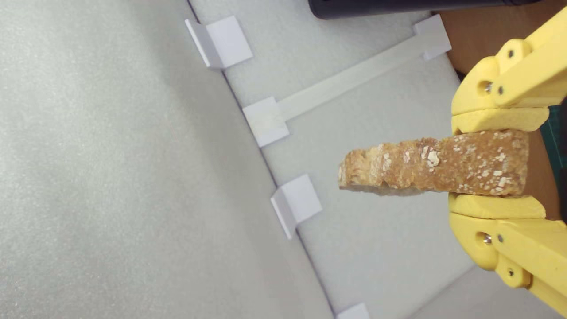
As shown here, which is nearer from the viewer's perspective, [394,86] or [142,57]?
[142,57]

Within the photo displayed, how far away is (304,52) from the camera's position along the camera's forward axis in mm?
608

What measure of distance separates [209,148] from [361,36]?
0.393 meters

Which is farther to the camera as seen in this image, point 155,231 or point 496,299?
point 496,299

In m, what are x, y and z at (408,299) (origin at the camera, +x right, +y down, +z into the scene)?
(0.276, 0.265, 0.674)

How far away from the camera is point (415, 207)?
680 mm

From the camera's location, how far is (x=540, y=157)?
0.619 meters

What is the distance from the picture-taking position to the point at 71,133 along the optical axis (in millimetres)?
323

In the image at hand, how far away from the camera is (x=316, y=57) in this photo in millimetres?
615

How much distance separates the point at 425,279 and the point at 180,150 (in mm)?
570

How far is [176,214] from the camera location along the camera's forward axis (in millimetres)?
388

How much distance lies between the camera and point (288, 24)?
0.599 metres

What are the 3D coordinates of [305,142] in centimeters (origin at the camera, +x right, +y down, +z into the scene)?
(6.1, -5.0, 61.5)

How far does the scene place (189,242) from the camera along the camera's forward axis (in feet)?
1.298

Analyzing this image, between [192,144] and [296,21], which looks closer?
[192,144]

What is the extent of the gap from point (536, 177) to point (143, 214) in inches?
28.25

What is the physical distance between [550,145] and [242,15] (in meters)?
0.604
